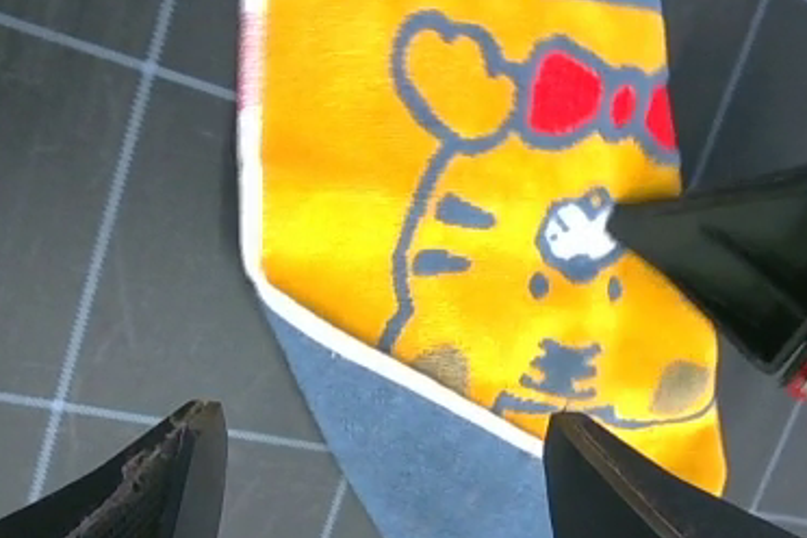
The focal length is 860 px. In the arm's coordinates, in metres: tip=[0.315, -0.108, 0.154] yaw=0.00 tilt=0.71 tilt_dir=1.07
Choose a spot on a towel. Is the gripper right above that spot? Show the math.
Towel: at (452, 70)
Spot straight below the gripper: (219, 270)
Gap right in the image: about 0.077 m
Gap up in the image: about 0.063 m
Image right, in the arm's axes = (cos(yaw), sin(yaw)) = (cos(0.00), sin(0.00)) = (1.000, 0.000)
Image up, in the arm's axes = (-sin(yaw), cos(yaw)) = (0.000, 1.000)
Move = gap right * image right + gap up * image up = 0.077 * (1.000, 0.000) + 0.063 * (0.000, 1.000) = (0.077, 0.063) m
Target = tip + move = (0.315, -0.108) + (0.077, 0.063) = (0.392, -0.045) m
Distance to move = sqrt(0.077^2 + 0.063^2) = 0.099 m
Lined up (within 0.02 m)? 0.099 >= 0.02, so no
